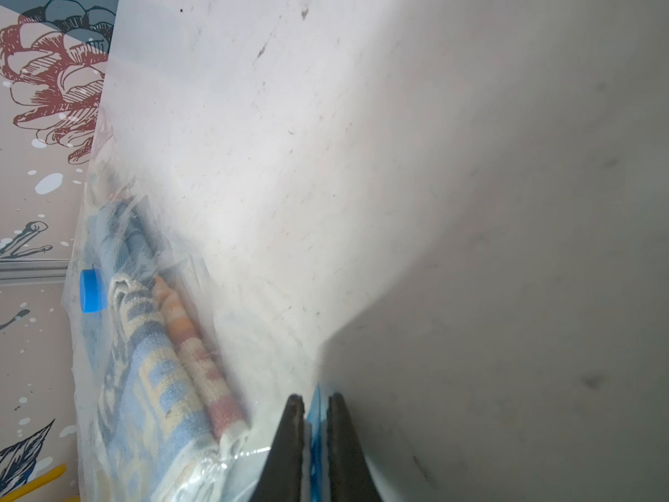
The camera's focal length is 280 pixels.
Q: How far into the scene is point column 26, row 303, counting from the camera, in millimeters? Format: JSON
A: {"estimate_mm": 595}
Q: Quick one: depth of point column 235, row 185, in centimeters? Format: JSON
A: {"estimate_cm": 13.6}
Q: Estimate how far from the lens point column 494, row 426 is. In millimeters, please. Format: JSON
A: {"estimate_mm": 69}
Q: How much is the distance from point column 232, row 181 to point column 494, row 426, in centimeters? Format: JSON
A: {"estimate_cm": 13.3}
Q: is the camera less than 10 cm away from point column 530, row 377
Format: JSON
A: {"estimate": true}
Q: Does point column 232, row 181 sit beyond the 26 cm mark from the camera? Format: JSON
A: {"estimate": false}
